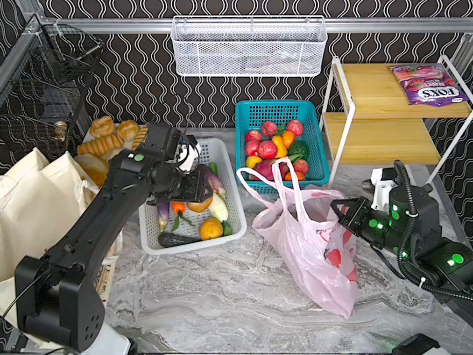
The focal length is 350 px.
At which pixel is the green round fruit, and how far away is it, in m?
(298, 149), 1.095 m
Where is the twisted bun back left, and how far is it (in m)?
(100, 126), 1.181 m
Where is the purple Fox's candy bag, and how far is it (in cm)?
(432, 83), 82.2 cm
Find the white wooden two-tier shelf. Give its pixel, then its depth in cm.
(375, 113), 80.5 cm
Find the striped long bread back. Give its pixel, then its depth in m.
(98, 146), 1.132 m
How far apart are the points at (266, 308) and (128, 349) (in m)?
0.34
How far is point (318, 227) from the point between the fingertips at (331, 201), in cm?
7.1
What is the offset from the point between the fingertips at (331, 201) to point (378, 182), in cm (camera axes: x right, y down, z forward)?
7.1, -4.4, -6.9
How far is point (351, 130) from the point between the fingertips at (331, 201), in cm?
19.9
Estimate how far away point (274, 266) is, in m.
0.92
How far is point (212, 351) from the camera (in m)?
0.80
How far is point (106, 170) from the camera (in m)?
1.08
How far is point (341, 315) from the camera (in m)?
0.82
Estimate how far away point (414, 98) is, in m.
0.81
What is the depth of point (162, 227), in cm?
96.7
